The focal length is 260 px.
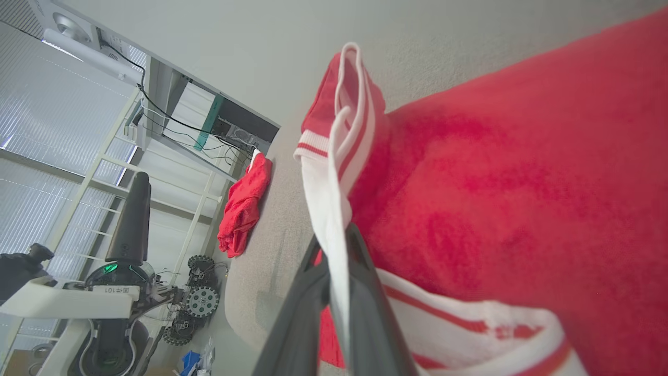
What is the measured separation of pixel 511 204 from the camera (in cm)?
11.8

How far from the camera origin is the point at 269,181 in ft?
1.588

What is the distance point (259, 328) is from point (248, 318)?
51 mm

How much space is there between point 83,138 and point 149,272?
246.9 centimetres

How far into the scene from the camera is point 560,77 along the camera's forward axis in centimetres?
12.3

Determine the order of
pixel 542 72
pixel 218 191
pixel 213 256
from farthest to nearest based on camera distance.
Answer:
pixel 218 191 → pixel 213 256 → pixel 542 72

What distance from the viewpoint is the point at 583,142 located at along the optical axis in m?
0.105

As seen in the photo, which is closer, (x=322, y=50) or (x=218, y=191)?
(x=322, y=50)

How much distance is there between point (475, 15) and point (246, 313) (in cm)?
43.9

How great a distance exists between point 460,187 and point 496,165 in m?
0.020

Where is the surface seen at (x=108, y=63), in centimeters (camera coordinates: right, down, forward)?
(-91.6, -59.1, 100.7)

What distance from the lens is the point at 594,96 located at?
0.356 ft

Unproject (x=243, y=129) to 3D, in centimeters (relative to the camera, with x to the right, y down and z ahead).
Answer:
(-56.3, -50.2, 161.4)

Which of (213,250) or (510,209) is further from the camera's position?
(213,250)

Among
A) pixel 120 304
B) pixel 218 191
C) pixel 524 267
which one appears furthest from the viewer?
pixel 218 191

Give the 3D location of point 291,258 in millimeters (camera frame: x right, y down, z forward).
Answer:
(-51, 60, 310)

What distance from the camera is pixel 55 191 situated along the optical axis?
1763mm

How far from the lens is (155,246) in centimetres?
211.9

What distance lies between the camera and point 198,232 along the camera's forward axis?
232.0 centimetres

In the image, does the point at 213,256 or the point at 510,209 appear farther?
the point at 213,256

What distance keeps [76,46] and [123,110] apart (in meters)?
1.322

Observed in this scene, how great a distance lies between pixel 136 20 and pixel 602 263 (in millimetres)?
1099

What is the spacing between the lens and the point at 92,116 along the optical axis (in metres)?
1.917
